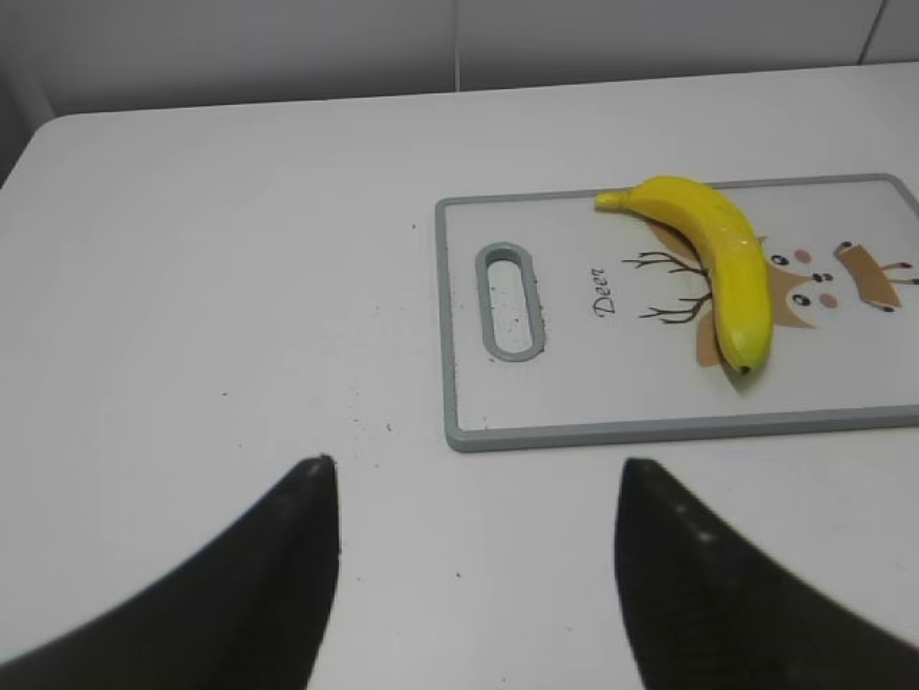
<question>which way does the cutting board @ (579, 334) move in the image to get to the banana @ (684, 204), up or down?</question>
<answer>Up.</answer>
<question>To bring the banana @ (684, 204) into line with the stationary gripper, toward which side of the picture should it be moved?</question>
<answer>Left.</answer>
<question>Moving left or right — which one takes the gripper away from the cutting board @ (579, 334)?</question>
<answer>Left.</answer>
<question>If the gripper moves 200 millimeters forward, will its fingertips overshoot the banana @ (684, 204)? (yes/no)</question>
<answer>No.</answer>
